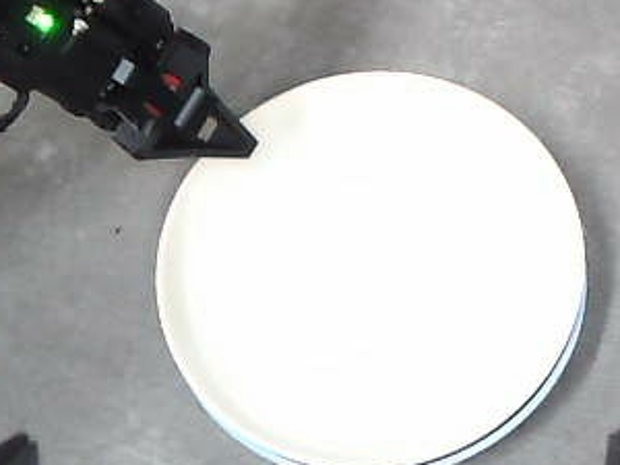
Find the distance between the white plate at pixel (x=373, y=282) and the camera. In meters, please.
0.457 meters
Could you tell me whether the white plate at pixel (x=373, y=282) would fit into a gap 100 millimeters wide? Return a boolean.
False
